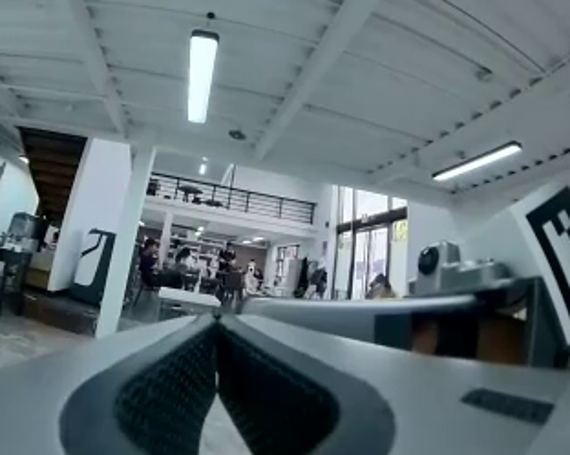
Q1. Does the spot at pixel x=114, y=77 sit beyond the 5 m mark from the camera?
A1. no

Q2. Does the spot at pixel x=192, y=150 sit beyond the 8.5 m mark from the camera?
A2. no

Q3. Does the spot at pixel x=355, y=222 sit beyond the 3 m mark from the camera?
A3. yes

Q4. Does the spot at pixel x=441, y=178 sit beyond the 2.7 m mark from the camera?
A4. yes

